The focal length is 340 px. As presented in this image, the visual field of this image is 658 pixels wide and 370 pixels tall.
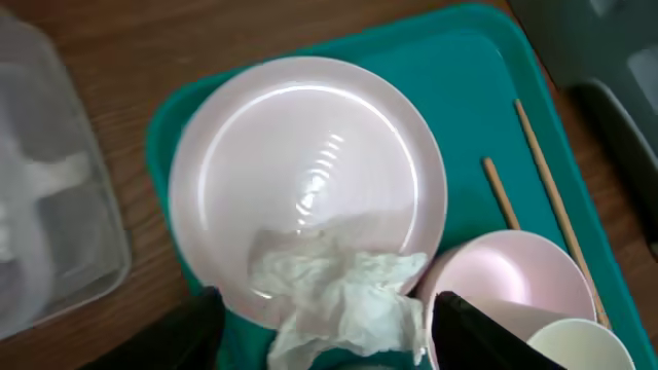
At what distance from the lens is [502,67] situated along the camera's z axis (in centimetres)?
28.1

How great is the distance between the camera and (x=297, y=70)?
0.769 ft

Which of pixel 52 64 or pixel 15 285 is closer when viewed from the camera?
pixel 15 285

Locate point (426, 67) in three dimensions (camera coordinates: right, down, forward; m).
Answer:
(0.078, -0.096, 0.270)

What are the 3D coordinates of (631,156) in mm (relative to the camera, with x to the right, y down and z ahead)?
(245, -24, 268)

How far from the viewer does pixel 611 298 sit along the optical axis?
0.267 m

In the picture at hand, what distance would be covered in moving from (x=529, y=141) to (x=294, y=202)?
0.202m

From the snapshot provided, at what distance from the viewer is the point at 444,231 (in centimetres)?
25.9

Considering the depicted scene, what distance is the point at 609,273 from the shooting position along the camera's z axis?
26.6 cm

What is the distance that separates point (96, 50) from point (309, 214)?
193 mm

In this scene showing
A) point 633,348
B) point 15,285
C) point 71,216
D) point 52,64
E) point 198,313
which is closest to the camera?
point 198,313

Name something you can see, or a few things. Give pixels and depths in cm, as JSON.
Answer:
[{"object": "plate", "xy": [307, 176], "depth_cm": 24.3}, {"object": "napkin", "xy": [339, 293], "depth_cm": 23.2}]

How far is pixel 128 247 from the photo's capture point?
0.224m

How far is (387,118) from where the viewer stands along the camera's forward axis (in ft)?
0.821

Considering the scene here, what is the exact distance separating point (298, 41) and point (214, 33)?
64 millimetres

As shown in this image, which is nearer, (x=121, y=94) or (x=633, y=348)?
(x=121, y=94)

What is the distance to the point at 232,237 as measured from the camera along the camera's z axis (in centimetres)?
22.8

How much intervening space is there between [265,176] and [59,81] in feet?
0.509
